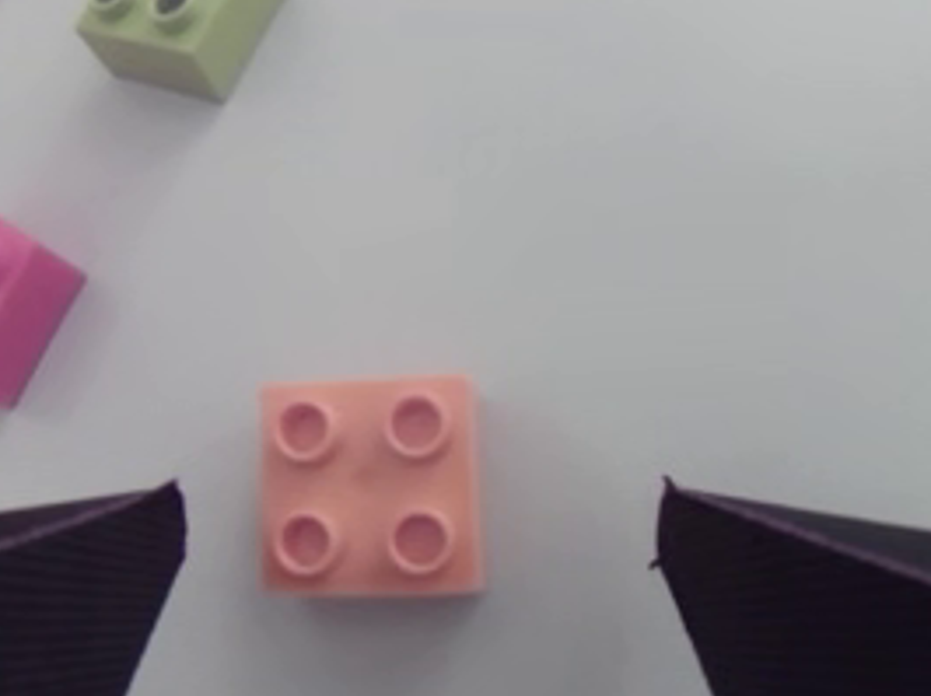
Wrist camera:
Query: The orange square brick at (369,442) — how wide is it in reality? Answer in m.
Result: Probably around 0.031m.
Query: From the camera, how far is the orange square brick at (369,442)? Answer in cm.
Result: I'd estimate 11.1cm.
